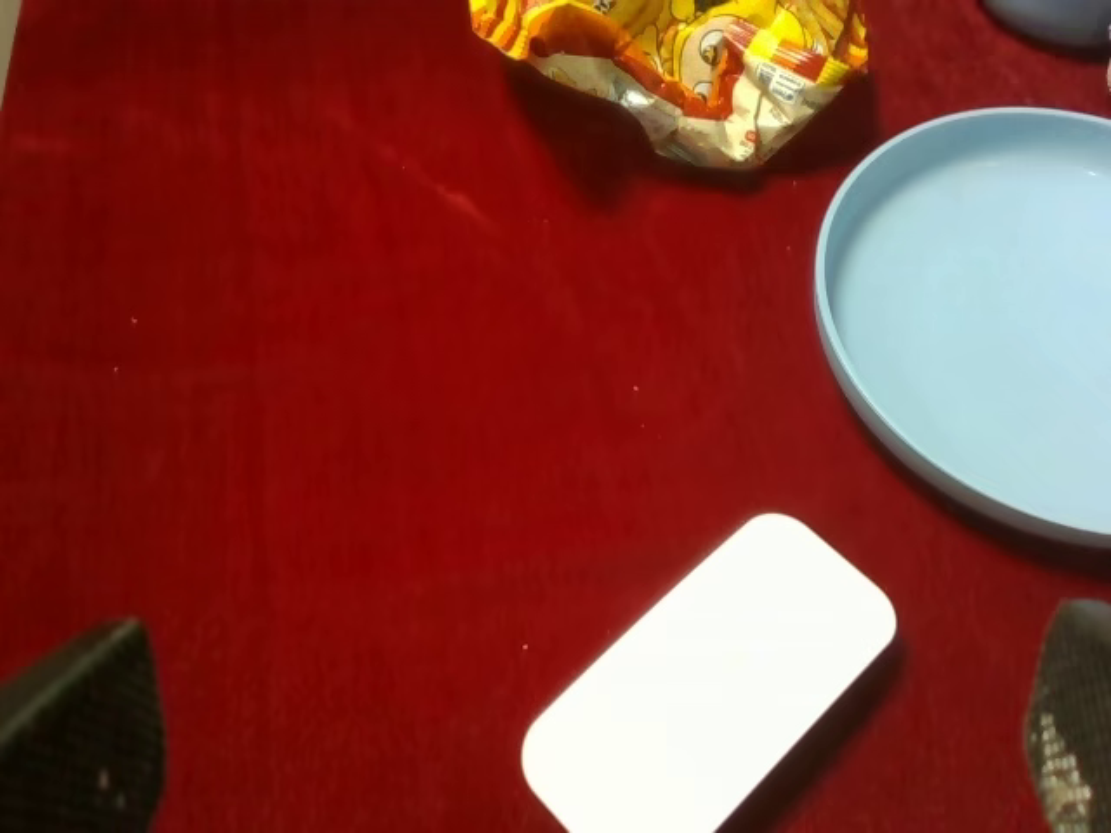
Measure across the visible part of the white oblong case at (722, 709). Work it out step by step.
Real size ≈ 6.2 cm
Endpoints: (637, 619), (777, 766)
Apparent size = sqrt((777 - 637)^2 + (766 - 619)^2) = 203 px
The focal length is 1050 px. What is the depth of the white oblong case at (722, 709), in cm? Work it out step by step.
Depth = focal length * real size / apparent size = 1050 * 6.2 / 203 = 32.1 cm
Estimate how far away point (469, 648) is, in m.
0.357
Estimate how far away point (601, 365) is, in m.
0.430
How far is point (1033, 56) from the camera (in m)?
0.551
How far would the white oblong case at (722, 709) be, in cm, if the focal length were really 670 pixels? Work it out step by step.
Depth = focal length * real size / apparent size = 670 * 6.2 / 203 = 20.5 cm
